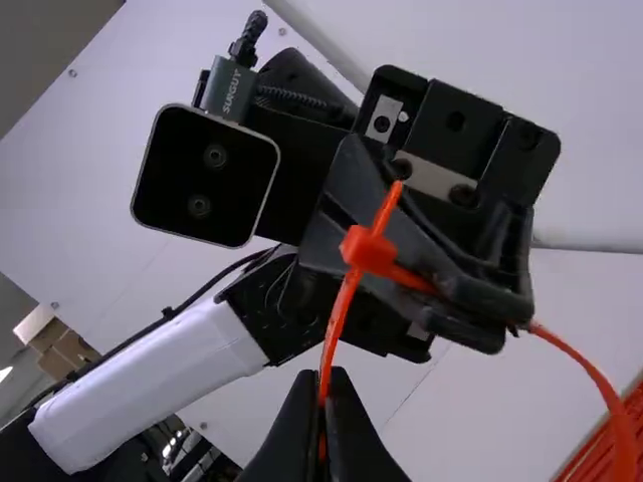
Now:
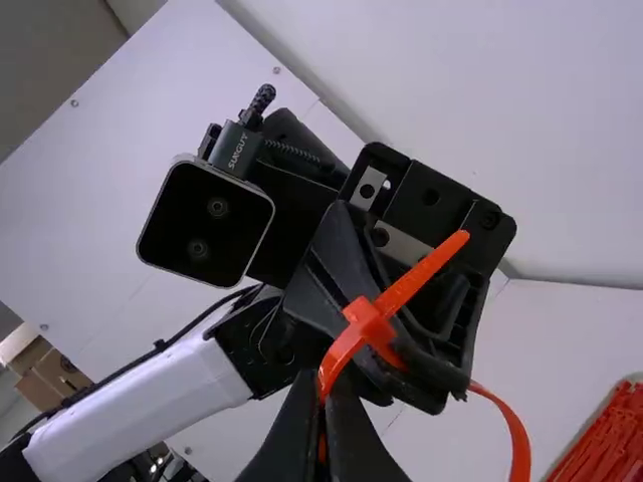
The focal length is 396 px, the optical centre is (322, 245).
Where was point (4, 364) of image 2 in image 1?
[25, 342]
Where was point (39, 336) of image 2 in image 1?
[55, 317]
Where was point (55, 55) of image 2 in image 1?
[53, 29]
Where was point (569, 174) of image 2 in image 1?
[603, 129]
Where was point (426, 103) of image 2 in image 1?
[444, 59]
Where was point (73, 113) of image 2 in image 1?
[71, 85]
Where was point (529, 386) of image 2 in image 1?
[555, 357]
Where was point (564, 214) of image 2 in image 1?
[594, 175]
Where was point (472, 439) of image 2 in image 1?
[494, 412]
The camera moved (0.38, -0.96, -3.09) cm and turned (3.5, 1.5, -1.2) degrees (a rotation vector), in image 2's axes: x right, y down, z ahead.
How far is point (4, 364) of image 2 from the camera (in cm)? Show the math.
Same point in image 1: (25, 342)
Lens distortion: small
With the camera's turn undone = (25, 342) rotated by (-3.5, -1.5, 1.2) degrees = (1, 364)
Disparity in x = 1 - 4 = -3 px, too small to triangulate
Estimated depth ≈ 258.7 cm
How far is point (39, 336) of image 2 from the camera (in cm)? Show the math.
Same point in image 1: (55, 317)
Lens distortion: small
With the camera's turn undone = (55, 317) rotated by (-3.5, -1.5, 1.2) degrees = (34, 338)
Disparity in x = 34 - 39 = -5 px, too small to triangulate
Estimated depth ≈ 262.5 cm
